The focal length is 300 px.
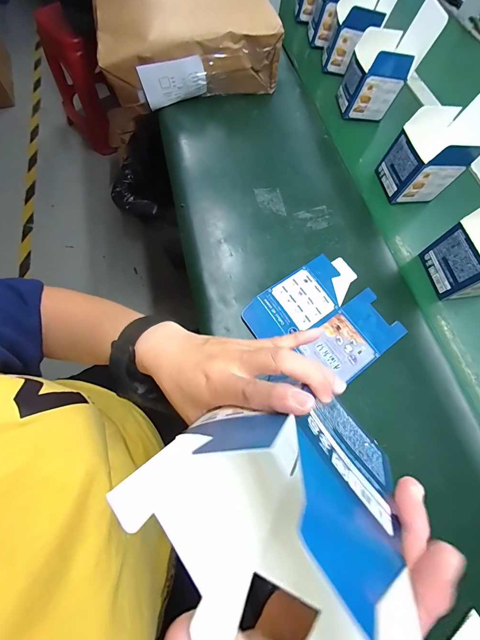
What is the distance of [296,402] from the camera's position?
0.17 metres

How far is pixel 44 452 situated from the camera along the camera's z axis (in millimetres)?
224

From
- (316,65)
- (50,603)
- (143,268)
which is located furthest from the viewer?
(143,268)

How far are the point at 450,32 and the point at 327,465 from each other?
110.1 centimetres

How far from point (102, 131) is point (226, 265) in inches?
48.04

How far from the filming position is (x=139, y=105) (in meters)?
0.51

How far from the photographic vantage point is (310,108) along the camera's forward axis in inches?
21.43

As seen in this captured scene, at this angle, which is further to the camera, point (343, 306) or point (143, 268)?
point (143, 268)

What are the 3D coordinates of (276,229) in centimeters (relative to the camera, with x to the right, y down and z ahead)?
(5.8, -15.2, 46.1)

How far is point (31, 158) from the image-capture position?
1.24 metres

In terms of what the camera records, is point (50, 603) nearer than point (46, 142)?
Yes

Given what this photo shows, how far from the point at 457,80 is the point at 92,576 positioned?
1.18 m

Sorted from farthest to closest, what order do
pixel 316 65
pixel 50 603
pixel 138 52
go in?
pixel 316 65 > pixel 138 52 > pixel 50 603

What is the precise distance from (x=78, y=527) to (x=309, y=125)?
0.64m

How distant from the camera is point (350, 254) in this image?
45.8cm

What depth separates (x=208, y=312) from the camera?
1.388 feet

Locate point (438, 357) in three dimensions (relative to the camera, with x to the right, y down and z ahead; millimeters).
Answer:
(269, 41, 427)

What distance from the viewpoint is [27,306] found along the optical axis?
0.992 feet

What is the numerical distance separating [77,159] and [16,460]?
4.860 ft

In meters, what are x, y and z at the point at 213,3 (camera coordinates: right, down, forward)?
(-0.049, -0.577, 0.446)

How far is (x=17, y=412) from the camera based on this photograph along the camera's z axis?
0.22 m

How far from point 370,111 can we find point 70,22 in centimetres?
122.3

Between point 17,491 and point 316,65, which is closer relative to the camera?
point 17,491
